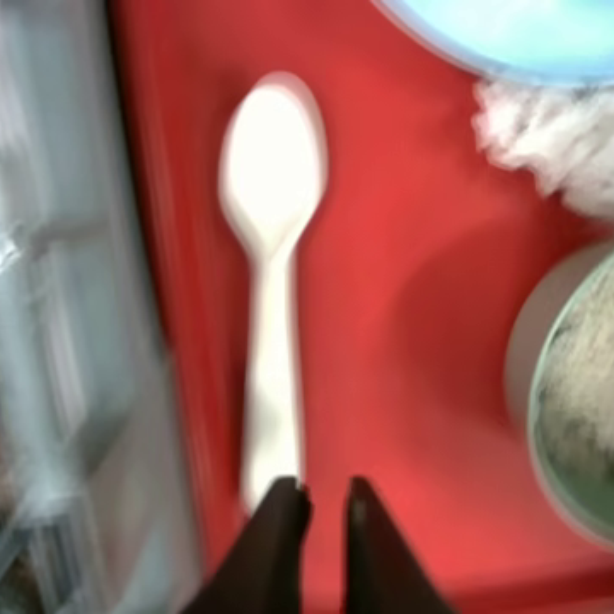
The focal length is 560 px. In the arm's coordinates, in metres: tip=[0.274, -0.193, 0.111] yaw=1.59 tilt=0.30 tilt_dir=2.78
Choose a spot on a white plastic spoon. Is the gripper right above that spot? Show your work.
White plastic spoon: at (275, 145)
Going straight down, the gripper lands at: (289, 348)
Error right in the image ≈ -0.006 m
Error up in the image ≈ 0.070 m
Image right, in the arm's axes = (cos(yaw), sin(yaw)) = (cos(1.59), sin(1.59)) = (-0.019, 1.000)
Image up, in the arm's axes = (-sin(yaw), cos(yaw)) = (-1.000, -0.019)
Move = error right * image right + error up * image up = -0.006 * (-0.019, 1.000) + 0.070 * (-1.000, -0.019) = (-0.070, -0.007) m
Goal = tip + move = (0.274, -0.193) + (-0.070, -0.007) = (0.204, -0.200) m
Distance to move = sqrt((-0.070)^2 + (-0.007)^2) = 0.070 m
Lined up (within 0.02 m)? 0.070 >= 0.02, so no
